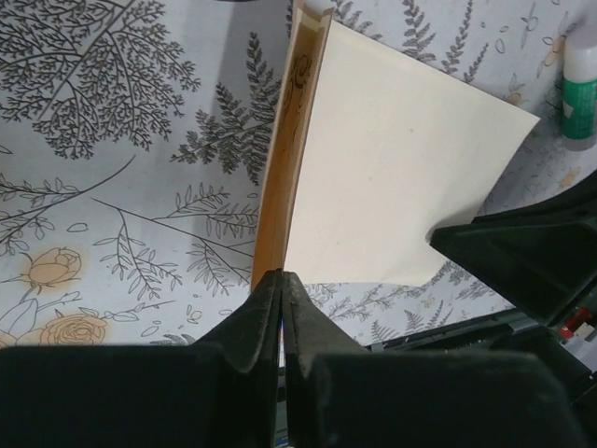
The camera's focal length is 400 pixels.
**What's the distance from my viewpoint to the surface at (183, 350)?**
33 mm

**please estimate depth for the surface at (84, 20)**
114 mm

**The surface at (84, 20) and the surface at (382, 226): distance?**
176 mm

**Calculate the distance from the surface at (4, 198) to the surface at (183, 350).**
131 mm

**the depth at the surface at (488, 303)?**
390 mm

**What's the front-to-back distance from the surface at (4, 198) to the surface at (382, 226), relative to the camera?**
107 mm

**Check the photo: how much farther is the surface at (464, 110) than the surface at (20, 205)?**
79 mm

